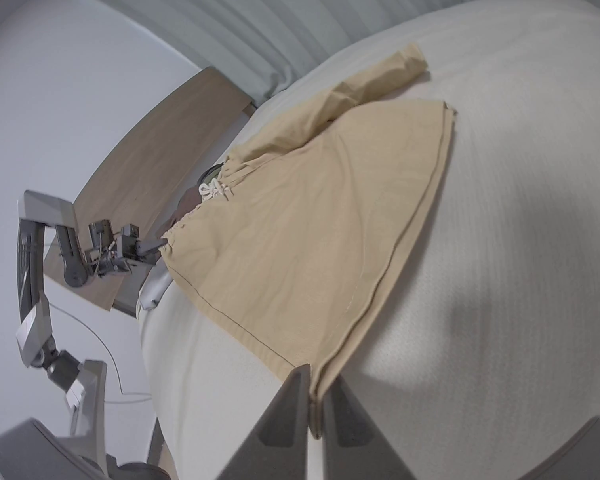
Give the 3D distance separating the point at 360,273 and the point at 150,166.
approx. 1184 millimetres

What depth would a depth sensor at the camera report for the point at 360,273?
approx. 104 millimetres

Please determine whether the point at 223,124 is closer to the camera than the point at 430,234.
no

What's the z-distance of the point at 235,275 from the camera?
approx. 202 millimetres

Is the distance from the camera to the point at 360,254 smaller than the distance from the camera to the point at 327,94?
yes

